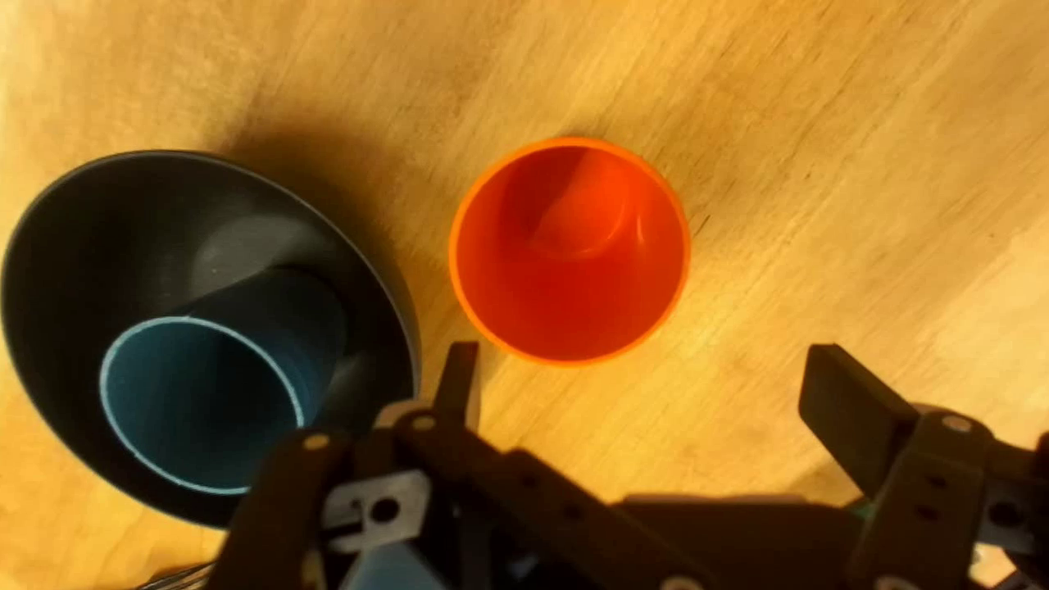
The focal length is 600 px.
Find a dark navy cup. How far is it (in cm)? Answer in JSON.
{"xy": [216, 369], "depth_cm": 28.5}
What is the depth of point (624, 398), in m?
0.31
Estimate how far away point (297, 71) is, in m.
0.26
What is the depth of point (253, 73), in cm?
26.2
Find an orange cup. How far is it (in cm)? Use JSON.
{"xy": [569, 228], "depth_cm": 27.4}
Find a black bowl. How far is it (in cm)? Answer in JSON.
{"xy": [158, 224], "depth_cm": 27.0}
